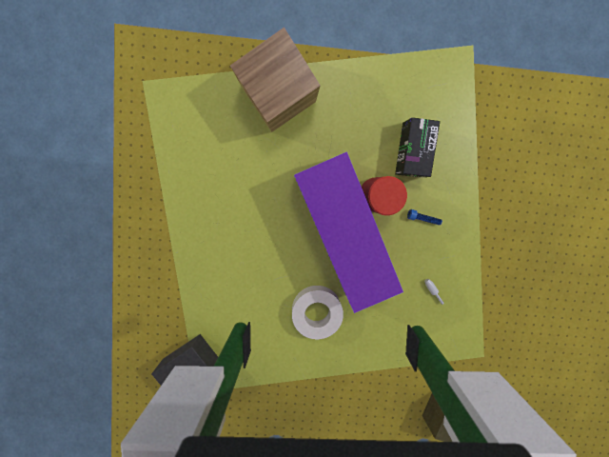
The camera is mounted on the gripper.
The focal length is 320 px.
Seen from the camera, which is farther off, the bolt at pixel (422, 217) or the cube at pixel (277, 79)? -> The bolt
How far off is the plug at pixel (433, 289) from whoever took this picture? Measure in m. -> Approx. 0.391 m
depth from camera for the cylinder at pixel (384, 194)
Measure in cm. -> Approx. 33.0 cm
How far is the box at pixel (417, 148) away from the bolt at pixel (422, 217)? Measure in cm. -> Approx. 8.4 cm
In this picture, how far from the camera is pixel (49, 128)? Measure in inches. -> Approx. 44.6 in
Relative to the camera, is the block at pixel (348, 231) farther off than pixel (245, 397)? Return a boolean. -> False
